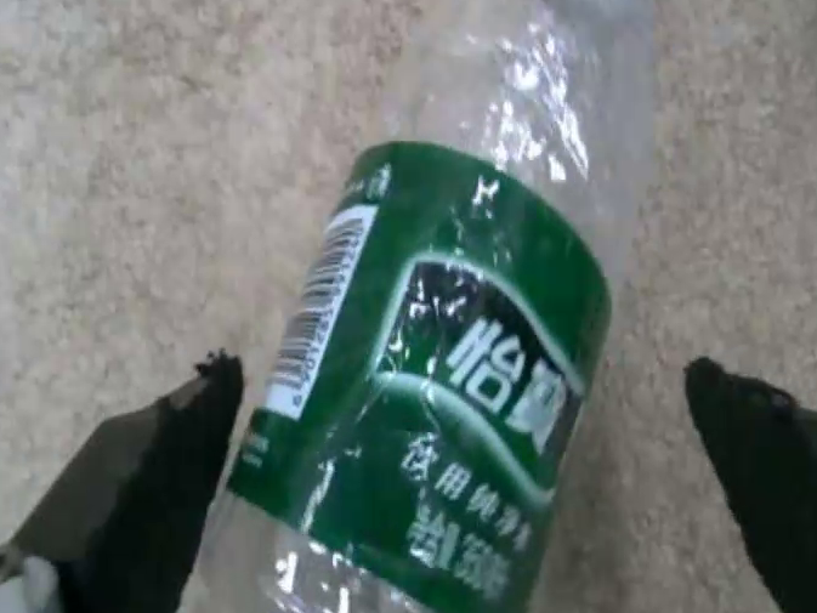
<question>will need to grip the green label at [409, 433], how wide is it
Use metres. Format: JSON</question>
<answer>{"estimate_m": 0.051}</answer>
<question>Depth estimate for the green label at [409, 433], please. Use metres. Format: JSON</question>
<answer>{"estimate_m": 0.088}</answer>
